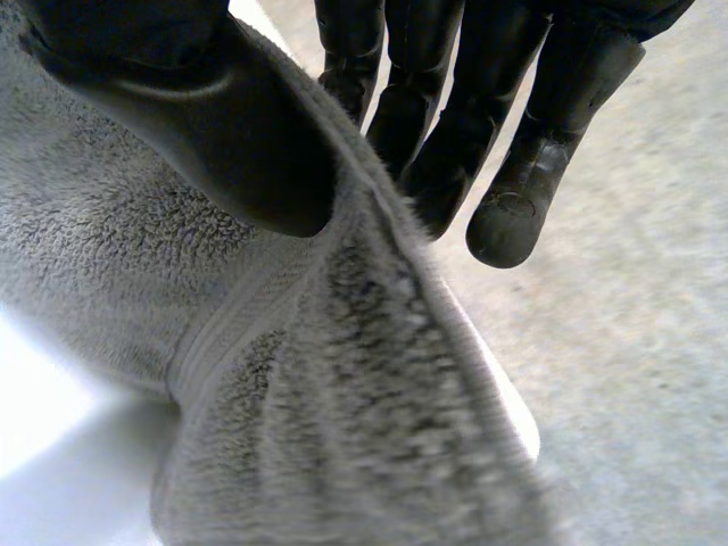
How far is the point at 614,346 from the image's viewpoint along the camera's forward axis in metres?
0.685

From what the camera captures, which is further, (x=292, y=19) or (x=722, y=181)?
(x=292, y=19)

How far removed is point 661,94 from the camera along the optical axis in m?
0.582

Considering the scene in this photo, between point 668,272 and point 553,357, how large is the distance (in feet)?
0.701

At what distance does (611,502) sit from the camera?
2.446ft

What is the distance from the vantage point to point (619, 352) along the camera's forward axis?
683 millimetres

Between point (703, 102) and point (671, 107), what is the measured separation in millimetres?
33

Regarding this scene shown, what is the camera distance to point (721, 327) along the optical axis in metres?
0.609

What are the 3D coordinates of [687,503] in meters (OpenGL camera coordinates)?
(0.506, -0.362, -0.686)

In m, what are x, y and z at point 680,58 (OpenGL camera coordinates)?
(0.407, 0.267, -0.563)

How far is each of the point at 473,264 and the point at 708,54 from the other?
412mm

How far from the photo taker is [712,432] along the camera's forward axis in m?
0.646

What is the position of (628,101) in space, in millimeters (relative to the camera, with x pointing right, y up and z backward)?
(364, 227, -601)

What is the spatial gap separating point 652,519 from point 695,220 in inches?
19.20

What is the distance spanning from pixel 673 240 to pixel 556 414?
0.335 m

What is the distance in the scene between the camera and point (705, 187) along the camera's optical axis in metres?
0.581

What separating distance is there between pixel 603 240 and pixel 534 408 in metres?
0.314

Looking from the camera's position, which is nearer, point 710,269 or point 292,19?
point 710,269

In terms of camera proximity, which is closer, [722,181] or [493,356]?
[722,181]

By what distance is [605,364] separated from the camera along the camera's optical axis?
0.698m

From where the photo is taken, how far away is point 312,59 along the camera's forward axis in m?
0.831
